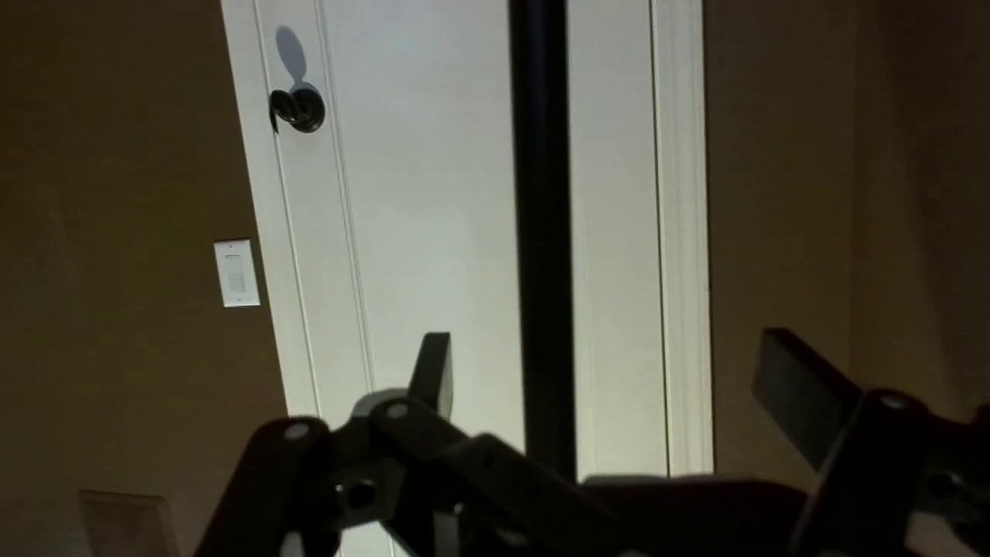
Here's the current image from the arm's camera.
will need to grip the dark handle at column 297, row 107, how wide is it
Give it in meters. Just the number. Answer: 0.083
